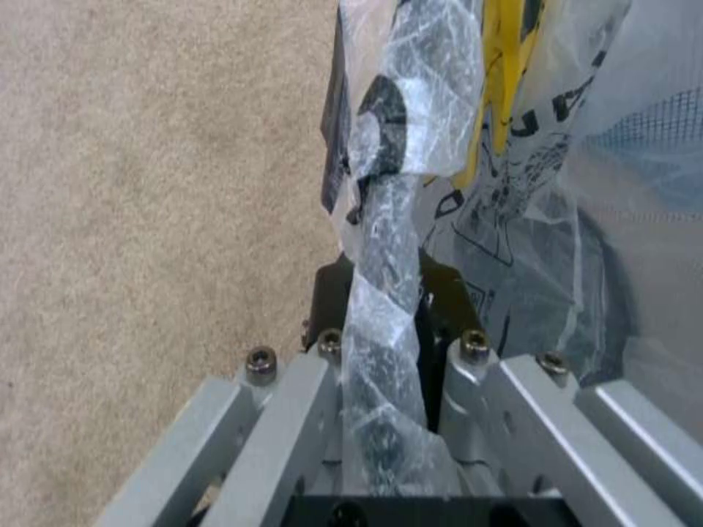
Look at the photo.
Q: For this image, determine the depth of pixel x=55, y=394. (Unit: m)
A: Approximately 0.344 m
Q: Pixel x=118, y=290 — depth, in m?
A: Approximately 0.355 m
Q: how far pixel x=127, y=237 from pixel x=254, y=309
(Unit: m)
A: Approximately 0.152 m
